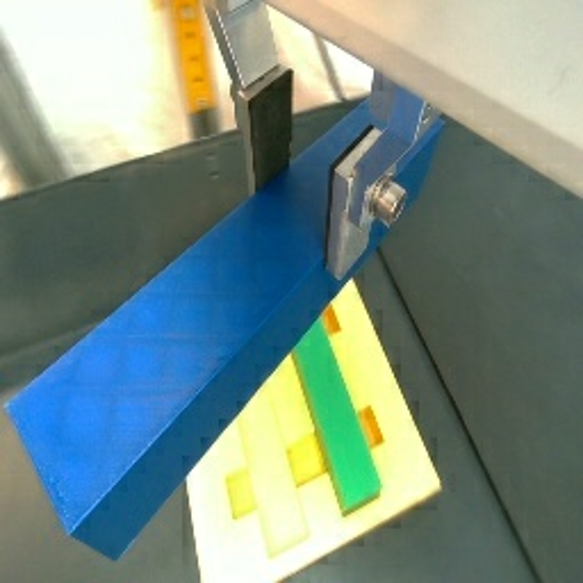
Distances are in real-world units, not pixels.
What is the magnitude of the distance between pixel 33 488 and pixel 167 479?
1.228 ft

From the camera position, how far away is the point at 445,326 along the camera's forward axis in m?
0.437

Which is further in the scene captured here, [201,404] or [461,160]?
[461,160]

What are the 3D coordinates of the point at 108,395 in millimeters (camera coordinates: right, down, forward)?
(-54, 24, 107)

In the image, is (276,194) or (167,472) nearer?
(167,472)

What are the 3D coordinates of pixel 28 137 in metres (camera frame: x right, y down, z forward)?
(-0.290, -0.130, 0.398)

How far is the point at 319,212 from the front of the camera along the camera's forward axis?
0.502ft

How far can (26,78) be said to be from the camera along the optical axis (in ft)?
1.242

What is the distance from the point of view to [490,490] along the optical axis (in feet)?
1.272

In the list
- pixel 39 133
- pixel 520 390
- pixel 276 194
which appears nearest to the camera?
pixel 276 194

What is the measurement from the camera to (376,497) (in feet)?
1.079

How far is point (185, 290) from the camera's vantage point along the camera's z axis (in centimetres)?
13.0

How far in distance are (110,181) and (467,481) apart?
1.516 ft

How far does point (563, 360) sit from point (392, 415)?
172 millimetres

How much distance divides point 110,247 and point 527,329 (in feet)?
1.546

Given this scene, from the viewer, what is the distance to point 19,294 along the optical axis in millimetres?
408

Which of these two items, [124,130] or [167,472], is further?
[124,130]

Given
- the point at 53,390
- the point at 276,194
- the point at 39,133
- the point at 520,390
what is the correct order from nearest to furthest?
the point at 53,390
the point at 276,194
the point at 520,390
the point at 39,133

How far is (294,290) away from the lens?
0.441ft

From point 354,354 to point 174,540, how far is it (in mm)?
240

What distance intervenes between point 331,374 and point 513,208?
9.86 inches

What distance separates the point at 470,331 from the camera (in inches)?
16.35

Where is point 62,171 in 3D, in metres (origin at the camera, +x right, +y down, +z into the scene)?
(-0.279, -0.112, 0.442)
